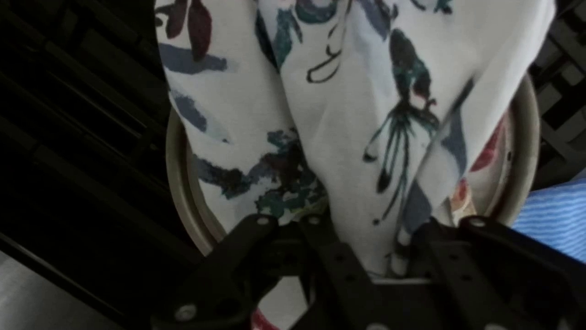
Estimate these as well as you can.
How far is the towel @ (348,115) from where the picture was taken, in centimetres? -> Around 11.7 centimetres.
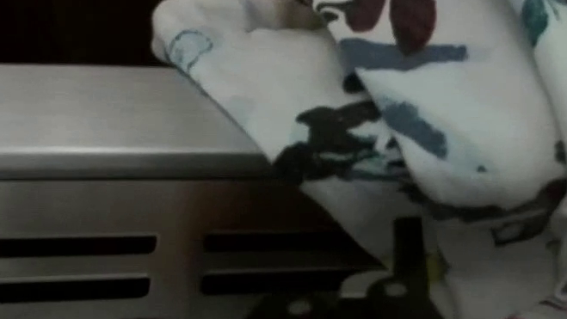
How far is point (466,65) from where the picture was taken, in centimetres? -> Around 15.8 centimetres.
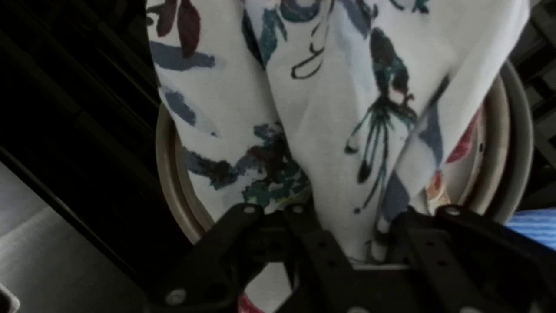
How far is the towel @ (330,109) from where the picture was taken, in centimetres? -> Around 11.7 centimetres.
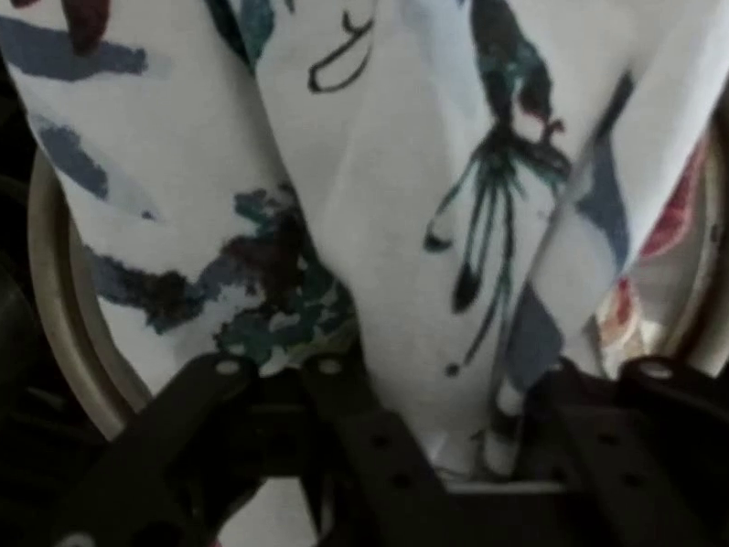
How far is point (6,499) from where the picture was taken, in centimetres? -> Around 43.4 centimetres.
